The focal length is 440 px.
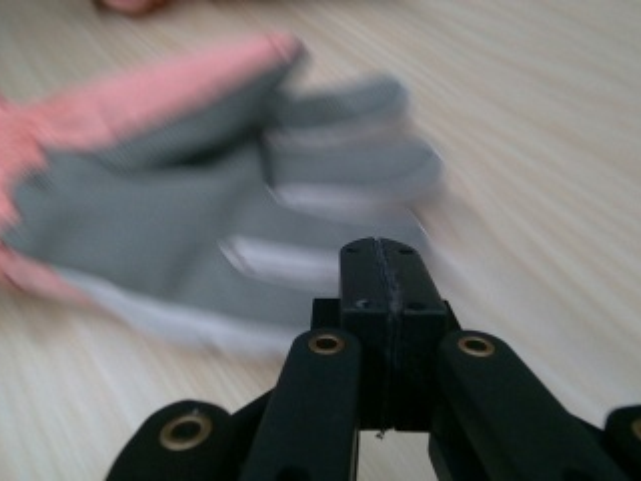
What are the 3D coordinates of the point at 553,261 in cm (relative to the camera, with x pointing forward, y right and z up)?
(16.8, 9.2, -0.8)

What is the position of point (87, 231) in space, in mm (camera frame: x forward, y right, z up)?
(146, -77, 3)

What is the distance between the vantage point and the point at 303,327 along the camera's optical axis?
136 mm

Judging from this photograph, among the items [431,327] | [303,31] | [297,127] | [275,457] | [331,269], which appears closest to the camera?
[275,457]

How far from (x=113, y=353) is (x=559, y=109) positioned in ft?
0.73

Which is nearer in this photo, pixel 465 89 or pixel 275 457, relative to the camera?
pixel 275 457

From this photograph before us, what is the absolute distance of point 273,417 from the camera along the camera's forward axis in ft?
0.18

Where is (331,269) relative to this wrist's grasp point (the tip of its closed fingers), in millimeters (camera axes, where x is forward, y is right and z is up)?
(34, -8, -3)

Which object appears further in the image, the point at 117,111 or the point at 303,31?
the point at 303,31

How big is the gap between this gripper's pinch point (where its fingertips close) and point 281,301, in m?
0.04

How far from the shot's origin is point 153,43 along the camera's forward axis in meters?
0.25

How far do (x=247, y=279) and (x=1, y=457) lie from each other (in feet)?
0.32

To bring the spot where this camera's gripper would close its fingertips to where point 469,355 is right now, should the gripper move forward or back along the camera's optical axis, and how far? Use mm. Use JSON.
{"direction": "back", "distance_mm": 47}

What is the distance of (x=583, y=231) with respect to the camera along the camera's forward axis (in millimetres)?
174

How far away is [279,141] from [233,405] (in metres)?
0.10

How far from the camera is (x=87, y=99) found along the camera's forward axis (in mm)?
158

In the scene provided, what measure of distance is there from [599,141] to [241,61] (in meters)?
0.16

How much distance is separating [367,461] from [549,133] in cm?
16.5

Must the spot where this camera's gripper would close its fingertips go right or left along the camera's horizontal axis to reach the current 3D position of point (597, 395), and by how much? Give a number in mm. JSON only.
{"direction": "right", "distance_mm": 81}

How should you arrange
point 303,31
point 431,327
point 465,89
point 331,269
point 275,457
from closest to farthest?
point 275,457 → point 431,327 → point 331,269 → point 465,89 → point 303,31

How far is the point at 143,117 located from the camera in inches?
5.93

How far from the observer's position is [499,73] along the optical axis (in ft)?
0.73

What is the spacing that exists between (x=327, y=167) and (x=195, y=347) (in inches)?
3.24

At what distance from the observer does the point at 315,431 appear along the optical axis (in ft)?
0.17

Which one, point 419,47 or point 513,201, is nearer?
point 513,201

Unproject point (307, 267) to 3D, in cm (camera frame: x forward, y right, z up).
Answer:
(14.7, -0.4, -0.9)

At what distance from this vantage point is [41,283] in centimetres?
15.1
